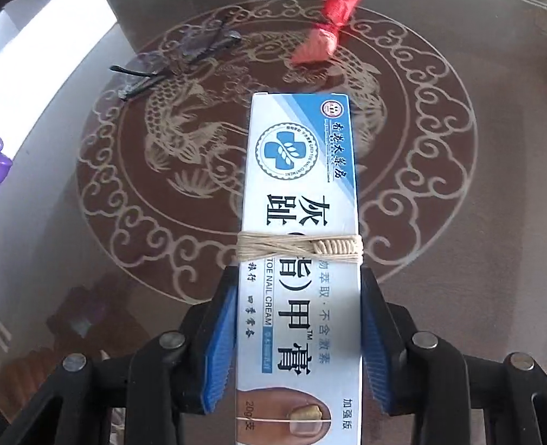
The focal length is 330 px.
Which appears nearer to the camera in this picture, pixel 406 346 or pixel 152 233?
pixel 406 346

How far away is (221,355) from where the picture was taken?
0.286 feet

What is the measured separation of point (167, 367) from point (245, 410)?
0.037 metres

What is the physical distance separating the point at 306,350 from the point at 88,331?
19.1cm

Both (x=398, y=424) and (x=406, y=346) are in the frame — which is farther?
(x=398, y=424)

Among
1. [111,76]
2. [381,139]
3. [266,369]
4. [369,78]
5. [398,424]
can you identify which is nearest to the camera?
[266,369]

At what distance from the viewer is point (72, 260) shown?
23.9 cm

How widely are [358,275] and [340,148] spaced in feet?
0.148

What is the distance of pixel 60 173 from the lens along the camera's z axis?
0.282 metres

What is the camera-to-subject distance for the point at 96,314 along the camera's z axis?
0.216 metres

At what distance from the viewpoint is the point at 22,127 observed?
12.42 inches

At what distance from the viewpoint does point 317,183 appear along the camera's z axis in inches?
4.34

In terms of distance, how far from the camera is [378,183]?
0.215 m

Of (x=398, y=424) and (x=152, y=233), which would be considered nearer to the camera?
(x=398, y=424)

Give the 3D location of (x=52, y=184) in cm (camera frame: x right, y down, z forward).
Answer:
(-22.0, -3.2, 27.9)

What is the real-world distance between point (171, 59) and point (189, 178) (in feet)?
0.524

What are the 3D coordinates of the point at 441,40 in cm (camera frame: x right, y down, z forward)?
(16.1, -17.4, 25.8)

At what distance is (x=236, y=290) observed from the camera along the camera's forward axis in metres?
0.108

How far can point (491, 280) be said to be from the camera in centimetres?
17.3

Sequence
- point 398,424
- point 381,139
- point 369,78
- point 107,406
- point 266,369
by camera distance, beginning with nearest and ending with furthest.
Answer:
1. point 107,406
2. point 266,369
3. point 398,424
4. point 381,139
5. point 369,78

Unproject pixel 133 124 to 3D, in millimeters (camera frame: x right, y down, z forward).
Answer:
(-133, -89, 285)

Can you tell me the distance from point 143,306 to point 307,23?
0.987 ft

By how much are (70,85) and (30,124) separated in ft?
0.236
